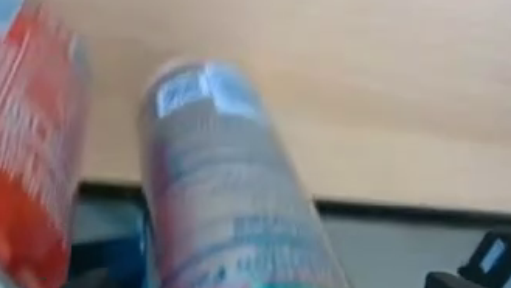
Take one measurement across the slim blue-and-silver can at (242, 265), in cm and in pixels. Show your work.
Physical span ≈ 4.4 cm
Opposite edges: (155, 270), (338, 261)
Apparent span = √((338 − 155)² + (270 − 261)²) = 183 px
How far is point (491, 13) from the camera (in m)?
0.21
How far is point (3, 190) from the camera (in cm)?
9.9
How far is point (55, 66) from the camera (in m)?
0.15
